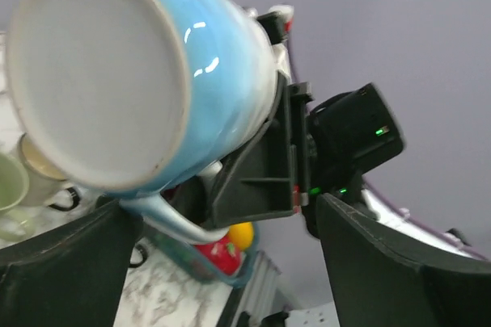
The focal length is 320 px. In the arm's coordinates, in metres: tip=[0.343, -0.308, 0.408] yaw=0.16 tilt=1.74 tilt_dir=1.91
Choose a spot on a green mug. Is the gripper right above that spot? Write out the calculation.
Green mug: pixel (4, 177)
Spot straight below the gripper: (211, 211)
Gap right in the picture ≈ -0.098 m
Gap up in the picture ≈ 0.204 m
Picture right, in the arm's axes = (cos(yaw), sin(yaw)) = (cos(0.16), sin(0.16)) = (0.987, 0.159)
Picture up, in the arm's axes = (-sin(yaw), cos(yaw)) = (-0.159, 0.987)
Move = gap right × picture right + gap up × picture up = -0.098 × (0.987, 0.159) + 0.204 × (-0.159, 0.987) = (-0.129, 0.186) m
New position = tip + move = (0.343, -0.308) + (-0.129, 0.186) = (0.214, -0.122) m
Distance to move = √((-0.129)² + 0.186²) = 0.226 m
Lined up (within 0.02 m)? 0.226 ≥ 0.02, so no
